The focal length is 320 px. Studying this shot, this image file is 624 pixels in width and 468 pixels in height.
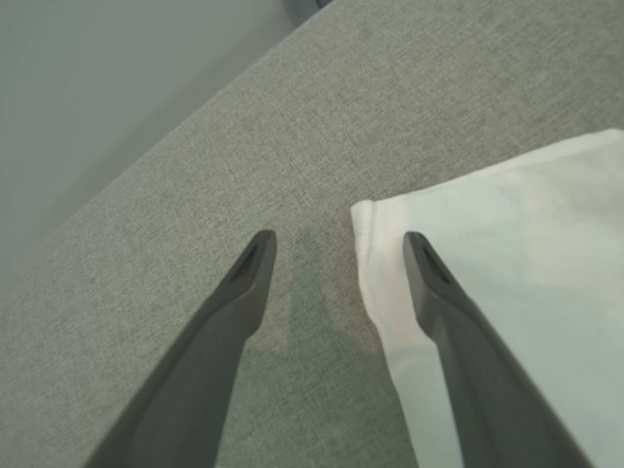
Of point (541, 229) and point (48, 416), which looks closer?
point (541, 229)

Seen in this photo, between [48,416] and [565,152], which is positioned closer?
[565,152]

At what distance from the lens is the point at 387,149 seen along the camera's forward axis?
4.83 inches

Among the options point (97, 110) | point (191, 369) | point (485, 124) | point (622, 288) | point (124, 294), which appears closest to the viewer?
point (191, 369)

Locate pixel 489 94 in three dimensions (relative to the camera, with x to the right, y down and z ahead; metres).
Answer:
(0.067, -0.053, 0.114)

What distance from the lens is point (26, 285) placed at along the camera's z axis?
0.581ft

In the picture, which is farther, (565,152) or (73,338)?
(73,338)

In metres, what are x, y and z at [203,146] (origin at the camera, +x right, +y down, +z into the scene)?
(-0.052, -0.043, 0.155)

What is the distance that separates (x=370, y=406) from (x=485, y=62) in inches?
5.36

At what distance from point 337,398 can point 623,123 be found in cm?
13.8

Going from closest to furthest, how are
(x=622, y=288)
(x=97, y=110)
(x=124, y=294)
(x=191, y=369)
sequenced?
(x=191, y=369), (x=622, y=288), (x=124, y=294), (x=97, y=110)

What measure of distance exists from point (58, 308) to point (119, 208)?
5.8 centimetres

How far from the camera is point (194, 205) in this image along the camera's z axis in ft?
0.484

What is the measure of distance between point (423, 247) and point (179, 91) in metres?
0.485

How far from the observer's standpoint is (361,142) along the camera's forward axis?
12.7 centimetres

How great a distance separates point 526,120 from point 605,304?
0.067 m

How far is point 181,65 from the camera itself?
1.414 ft

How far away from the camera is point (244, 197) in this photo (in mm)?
139

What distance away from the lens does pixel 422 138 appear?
119 millimetres

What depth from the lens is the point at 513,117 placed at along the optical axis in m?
0.110

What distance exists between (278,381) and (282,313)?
25mm

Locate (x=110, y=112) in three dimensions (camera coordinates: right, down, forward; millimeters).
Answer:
(-275, -167, 436)

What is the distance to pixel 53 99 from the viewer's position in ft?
1.251
